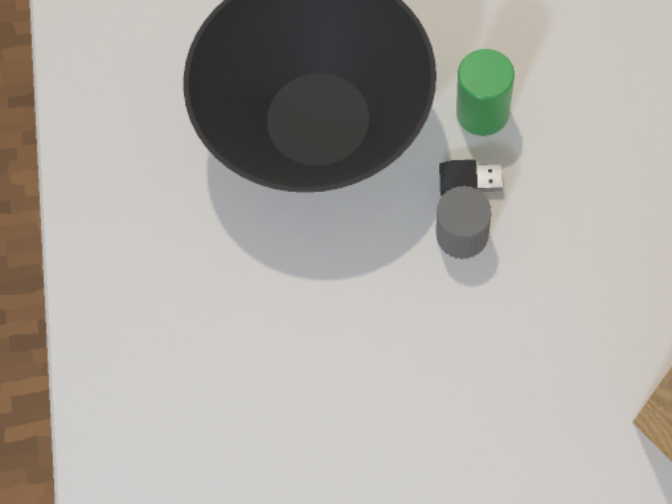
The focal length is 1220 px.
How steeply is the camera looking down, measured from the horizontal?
About 69 deg.
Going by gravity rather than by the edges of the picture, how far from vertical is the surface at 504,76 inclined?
About 89 deg.
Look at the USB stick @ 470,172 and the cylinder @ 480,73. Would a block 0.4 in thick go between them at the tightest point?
Yes.
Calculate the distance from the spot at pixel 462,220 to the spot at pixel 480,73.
About 2.7 in.
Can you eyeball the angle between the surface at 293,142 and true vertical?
About 90 deg.
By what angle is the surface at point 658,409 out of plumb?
About 0 deg.
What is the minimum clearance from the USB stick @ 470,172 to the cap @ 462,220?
About 0.2 in.
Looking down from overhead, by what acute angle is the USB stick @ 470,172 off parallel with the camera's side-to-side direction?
About 0 deg.
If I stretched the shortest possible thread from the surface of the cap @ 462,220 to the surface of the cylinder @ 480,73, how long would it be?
About 1.5 in.
